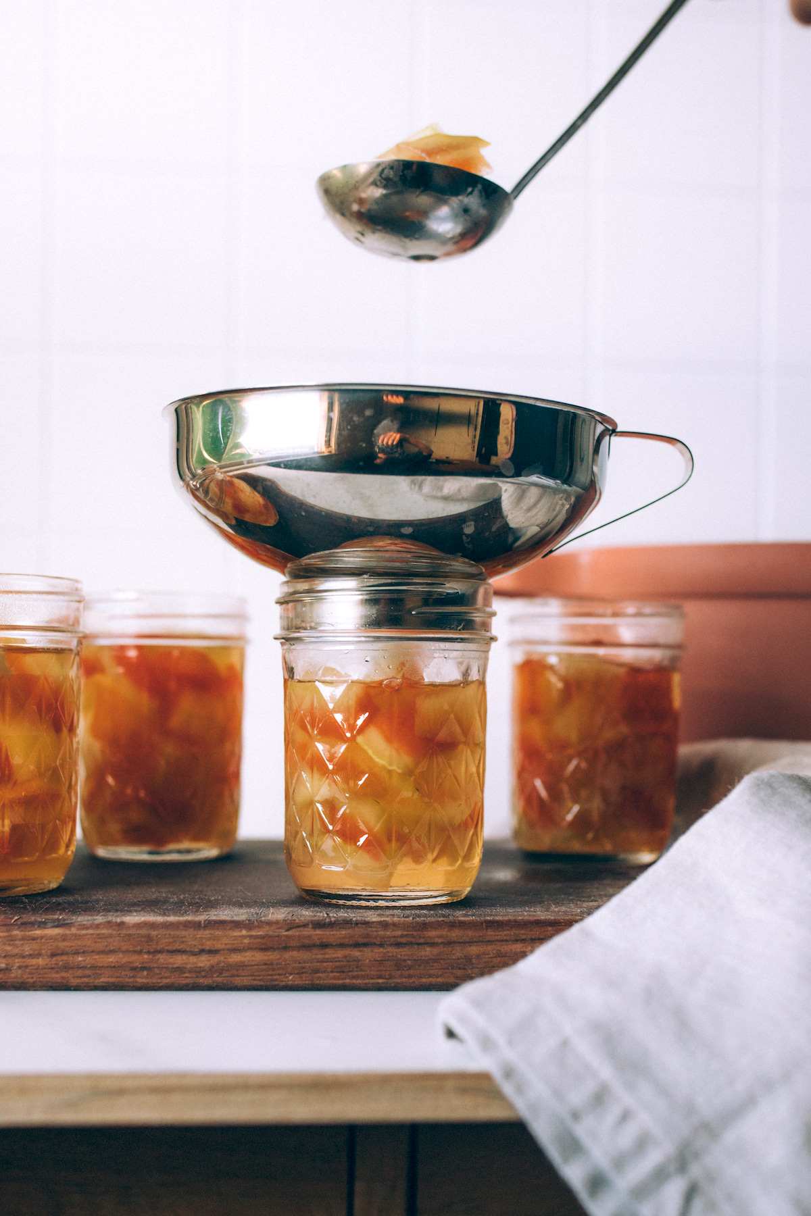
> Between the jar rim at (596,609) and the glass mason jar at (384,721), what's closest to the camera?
the glass mason jar
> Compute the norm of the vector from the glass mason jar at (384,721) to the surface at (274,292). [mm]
330mm
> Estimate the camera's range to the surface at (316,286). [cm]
66.9cm
